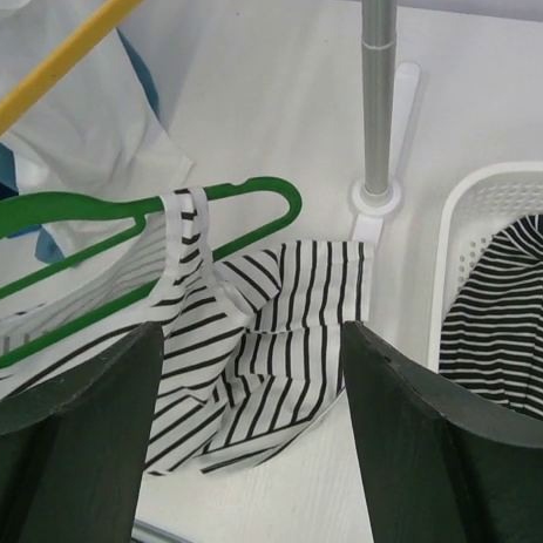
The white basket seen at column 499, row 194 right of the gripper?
Yes

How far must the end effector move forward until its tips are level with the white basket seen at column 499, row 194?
~276mm

